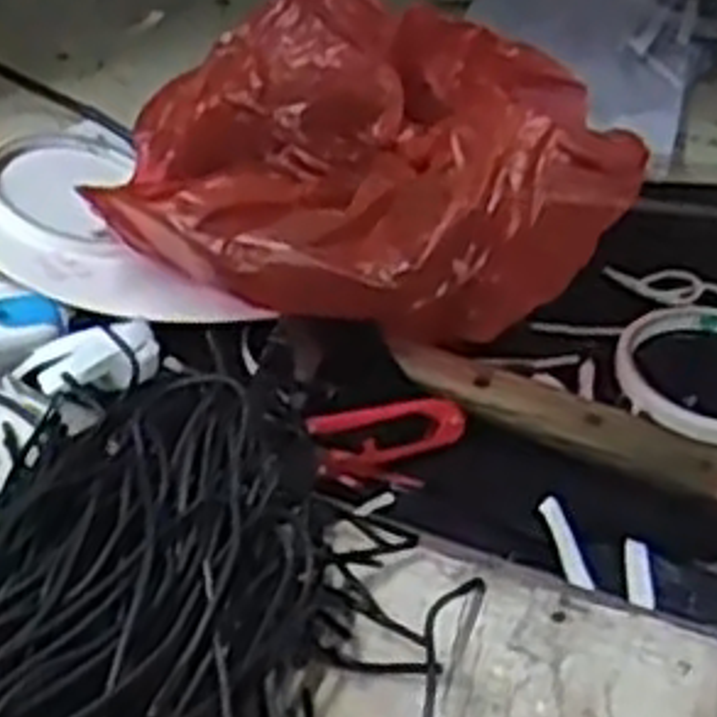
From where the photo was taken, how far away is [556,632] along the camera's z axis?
43.5 centimetres

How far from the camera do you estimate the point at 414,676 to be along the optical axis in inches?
16.21

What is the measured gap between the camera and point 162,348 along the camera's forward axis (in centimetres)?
54.3

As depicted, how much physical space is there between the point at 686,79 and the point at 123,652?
0.499 meters

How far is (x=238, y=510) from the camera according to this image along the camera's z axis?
1.343ft

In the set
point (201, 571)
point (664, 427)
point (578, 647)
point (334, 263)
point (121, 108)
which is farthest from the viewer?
point (121, 108)

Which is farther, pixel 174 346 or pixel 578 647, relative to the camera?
pixel 174 346

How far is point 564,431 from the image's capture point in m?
0.528

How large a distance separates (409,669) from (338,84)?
1.015ft

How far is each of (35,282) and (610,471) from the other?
236 mm

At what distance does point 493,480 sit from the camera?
1.700ft

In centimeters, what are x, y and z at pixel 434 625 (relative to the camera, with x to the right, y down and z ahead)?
(2.3, 8.1, 43.1)

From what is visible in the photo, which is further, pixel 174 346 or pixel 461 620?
pixel 174 346

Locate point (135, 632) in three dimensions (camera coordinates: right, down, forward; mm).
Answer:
(-59, 72, 372)

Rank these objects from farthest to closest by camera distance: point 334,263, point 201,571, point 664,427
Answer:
point 664,427 > point 334,263 > point 201,571

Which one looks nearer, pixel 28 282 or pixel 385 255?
pixel 385 255

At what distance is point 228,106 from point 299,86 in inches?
1.31

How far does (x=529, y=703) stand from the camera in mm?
413

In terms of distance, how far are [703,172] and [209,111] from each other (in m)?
0.258

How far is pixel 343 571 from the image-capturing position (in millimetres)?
437

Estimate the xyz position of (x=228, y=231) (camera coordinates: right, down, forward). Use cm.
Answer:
(-4.7, -4.6, 51.4)

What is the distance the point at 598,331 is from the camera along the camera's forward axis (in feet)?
2.007

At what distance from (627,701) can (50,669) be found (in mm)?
170
